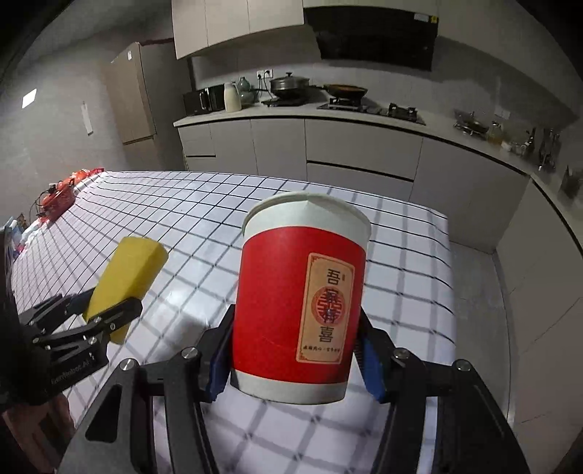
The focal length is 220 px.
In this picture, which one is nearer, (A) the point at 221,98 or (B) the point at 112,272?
(B) the point at 112,272

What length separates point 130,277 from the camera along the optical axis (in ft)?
0.483

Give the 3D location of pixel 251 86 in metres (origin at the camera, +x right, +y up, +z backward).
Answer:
(-0.393, 1.562, -1.665)

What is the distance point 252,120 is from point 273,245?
166.7cm

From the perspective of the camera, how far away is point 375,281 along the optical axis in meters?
0.248

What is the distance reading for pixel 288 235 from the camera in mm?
86

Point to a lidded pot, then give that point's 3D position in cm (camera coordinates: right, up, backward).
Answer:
(290, 86), at (-2.5, 123.8, -134.2)

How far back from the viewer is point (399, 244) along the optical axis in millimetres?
288

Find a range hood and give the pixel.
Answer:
(375, 37)

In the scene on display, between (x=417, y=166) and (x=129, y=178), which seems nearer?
(x=129, y=178)

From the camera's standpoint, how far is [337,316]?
82 millimetres

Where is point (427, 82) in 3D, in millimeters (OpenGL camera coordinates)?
(1021, 1286, -1104)

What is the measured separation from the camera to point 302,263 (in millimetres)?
82

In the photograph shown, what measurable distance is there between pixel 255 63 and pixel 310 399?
2.305m

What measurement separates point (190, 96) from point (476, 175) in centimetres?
237.3

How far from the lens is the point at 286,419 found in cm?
15.1

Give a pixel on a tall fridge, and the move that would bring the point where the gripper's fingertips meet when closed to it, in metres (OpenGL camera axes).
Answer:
(133, 93), offset (-1.488, 1.505, -1.141)

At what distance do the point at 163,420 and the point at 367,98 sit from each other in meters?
2.026

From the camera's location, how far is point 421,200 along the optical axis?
1.344 m
